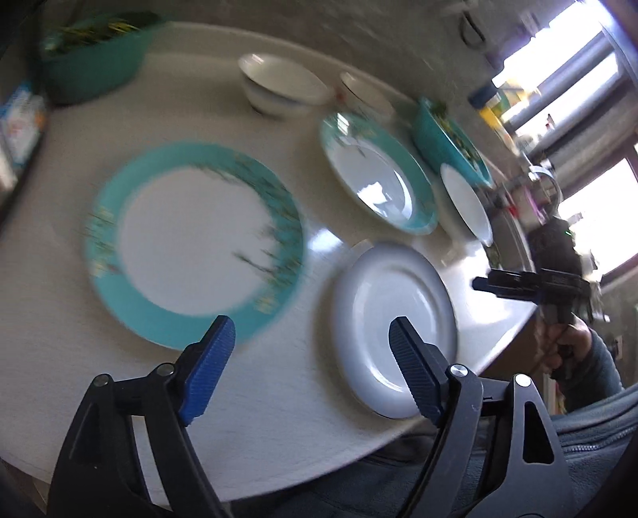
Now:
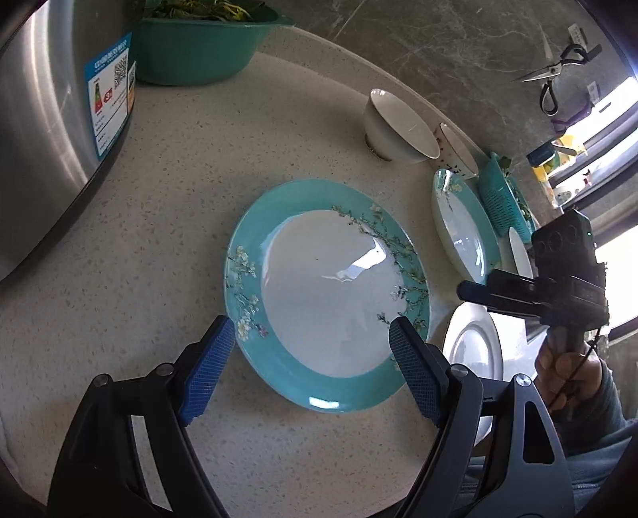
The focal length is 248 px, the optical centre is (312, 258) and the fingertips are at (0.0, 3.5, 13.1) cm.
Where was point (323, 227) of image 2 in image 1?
[182, 182]
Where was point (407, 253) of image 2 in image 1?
[278, 193]
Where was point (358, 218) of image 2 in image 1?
[220, 169]
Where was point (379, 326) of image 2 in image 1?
[243, 265]
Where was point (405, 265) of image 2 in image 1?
[276, 205]
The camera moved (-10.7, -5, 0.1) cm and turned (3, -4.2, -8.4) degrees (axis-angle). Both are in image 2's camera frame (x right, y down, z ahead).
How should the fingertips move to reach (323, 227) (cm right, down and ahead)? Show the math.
In image 1: (182, 182)
Lens distortion: too large to triangulate
Depth ~ 21.6 cm
Right of the camera = (x - centre x) * depth / focal length = (323 - 312) * 21.6 / 248 = 1.0 cm
Down from the camera = (y - centre y) * depth / focal length = (227 - 258) * 21.6 / 248 = -2.7 cm
Offset = (right, down, depth) - fingertips = (1.0, -2.7, 21.6) - (0.0, 3.5, 13.1) = (1.0, -6.2, 8.5) cm
Is that point where the fingertips would close? no
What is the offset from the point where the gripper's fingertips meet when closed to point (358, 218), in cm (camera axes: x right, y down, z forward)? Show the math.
In image 1: (220, 169)
Lens distortion: too large to triangulate
Depth ~ 23.3 cm
Right of the camera ~ 4.5 cm
Down from the camera ~ -3.9 cm
Offset = (right, down, depth) - fingertips = (4.5, -3.9, 23.3) - (0.0, 3.5, 13.1) = (4.5, -7.4, 10.2) cm
Is that point where the fingertips would close? no
